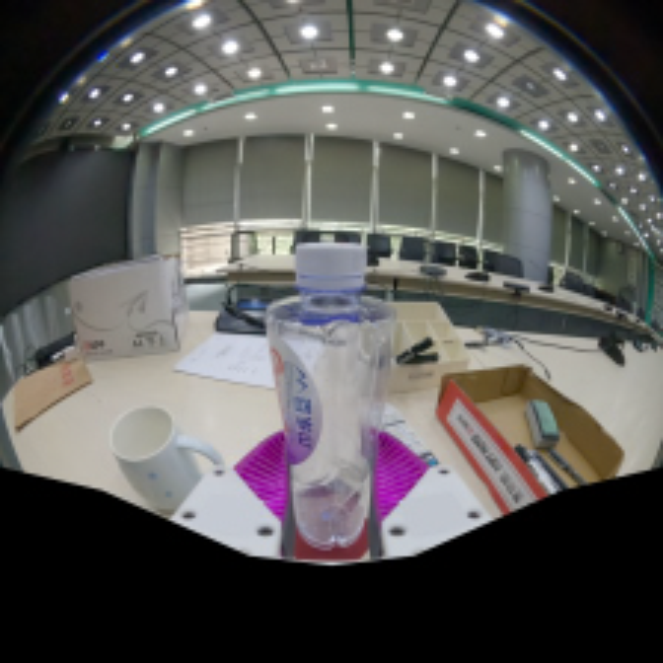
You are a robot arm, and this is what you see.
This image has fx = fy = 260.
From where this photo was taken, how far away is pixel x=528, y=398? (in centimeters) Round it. Around 40 centimeters.
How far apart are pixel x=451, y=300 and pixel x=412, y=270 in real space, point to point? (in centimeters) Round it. Estimated: 53 centimeters.
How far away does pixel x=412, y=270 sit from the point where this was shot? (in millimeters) 1827 millimeters or so.
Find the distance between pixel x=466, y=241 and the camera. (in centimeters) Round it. Depth: 525 centimeters.
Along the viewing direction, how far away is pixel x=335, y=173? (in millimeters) 4461 millimeters from the camera.
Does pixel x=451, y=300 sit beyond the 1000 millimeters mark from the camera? Yes
